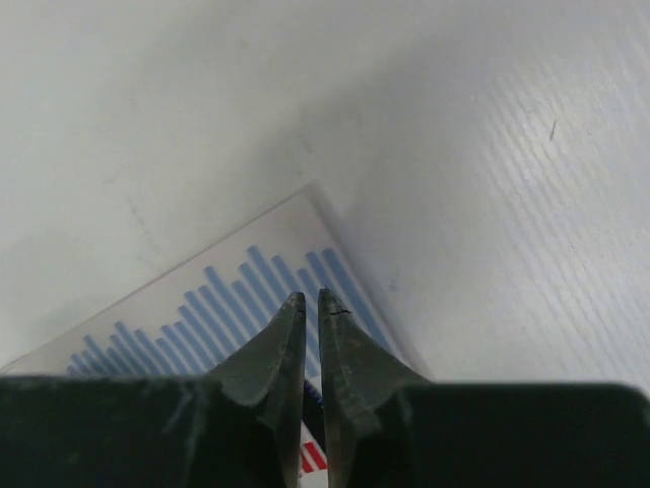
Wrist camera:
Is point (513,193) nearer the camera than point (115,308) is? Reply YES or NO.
YES
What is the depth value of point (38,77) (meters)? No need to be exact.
0.19
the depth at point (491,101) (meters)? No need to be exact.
0.15
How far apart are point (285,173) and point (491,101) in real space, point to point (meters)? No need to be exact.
0.08
